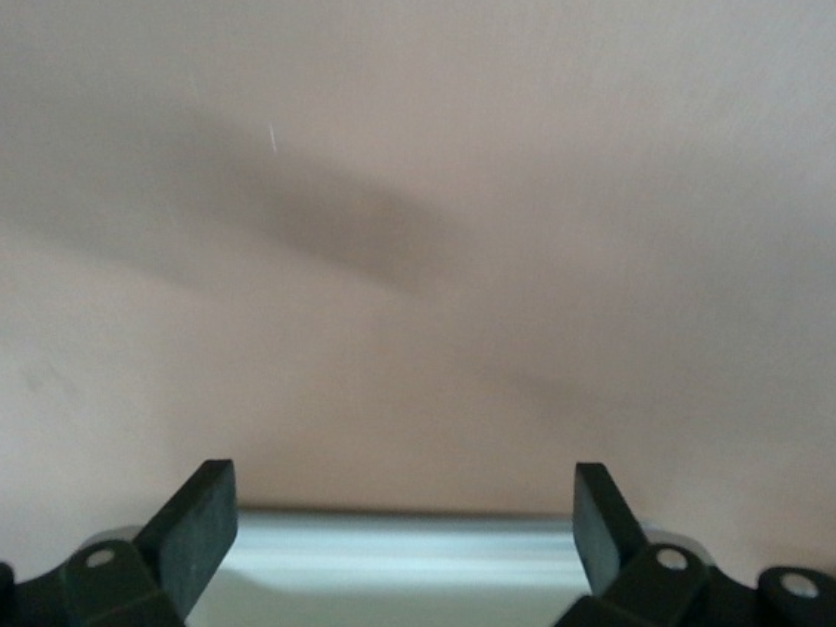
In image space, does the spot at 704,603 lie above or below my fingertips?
below
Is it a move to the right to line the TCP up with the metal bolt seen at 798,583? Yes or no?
yes
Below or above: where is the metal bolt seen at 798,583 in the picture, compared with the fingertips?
below
